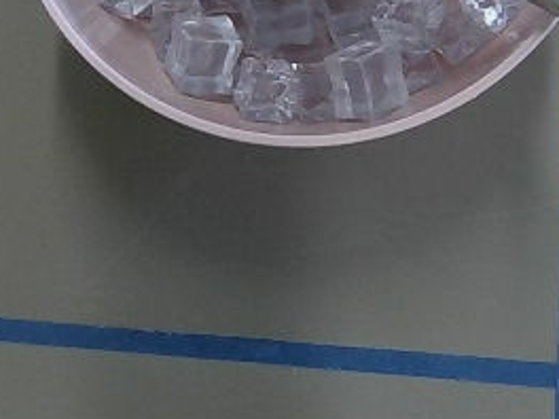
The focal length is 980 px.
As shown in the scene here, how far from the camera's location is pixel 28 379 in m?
0.41

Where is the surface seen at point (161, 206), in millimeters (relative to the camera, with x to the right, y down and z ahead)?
(-49, -1, 410)

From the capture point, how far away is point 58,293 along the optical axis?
16.22 inches

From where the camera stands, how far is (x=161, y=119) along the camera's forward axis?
411mm

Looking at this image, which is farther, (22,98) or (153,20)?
(22,98)

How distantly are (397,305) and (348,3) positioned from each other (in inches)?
4.98

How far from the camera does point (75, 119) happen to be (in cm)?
41.4

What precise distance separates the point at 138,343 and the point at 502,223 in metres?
0.16

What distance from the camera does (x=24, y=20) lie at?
41.7 centimetres

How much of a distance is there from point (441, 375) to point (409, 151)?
91mm

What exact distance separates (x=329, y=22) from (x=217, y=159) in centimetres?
8.5

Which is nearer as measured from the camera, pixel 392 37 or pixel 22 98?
pixel 392 37

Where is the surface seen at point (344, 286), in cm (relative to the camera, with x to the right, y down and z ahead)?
(2.6, 3.1, 40.4)

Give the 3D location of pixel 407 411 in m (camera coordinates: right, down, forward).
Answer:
(0.051, 0.081, 0.400)

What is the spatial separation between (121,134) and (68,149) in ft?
0.08

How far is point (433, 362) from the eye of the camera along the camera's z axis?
0.40m

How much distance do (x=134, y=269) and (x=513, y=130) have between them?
167mm

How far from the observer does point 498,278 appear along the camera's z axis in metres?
0.40

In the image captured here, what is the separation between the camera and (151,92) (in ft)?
1.07

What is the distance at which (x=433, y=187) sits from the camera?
0.40 m
